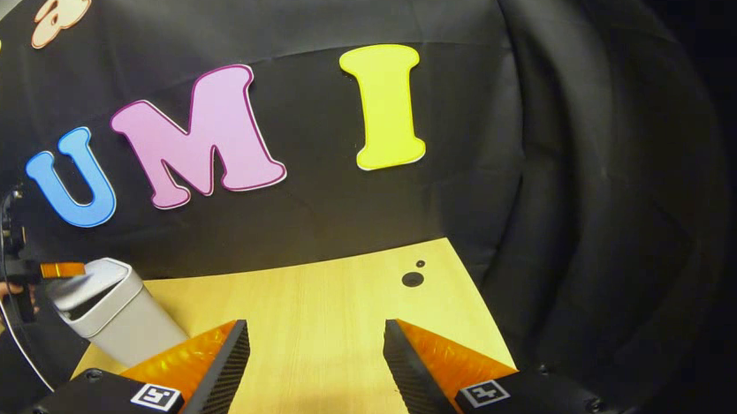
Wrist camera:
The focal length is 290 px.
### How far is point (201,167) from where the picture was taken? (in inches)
Around 21.5 inches

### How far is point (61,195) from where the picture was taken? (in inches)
Around 18.7 inches

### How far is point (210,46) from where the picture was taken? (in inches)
Around 15.9 inches

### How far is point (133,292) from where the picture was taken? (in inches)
Around 15.3 inches

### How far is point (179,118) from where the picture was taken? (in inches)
Around 18.6 inches

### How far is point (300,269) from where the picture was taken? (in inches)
Around 29.4 inches

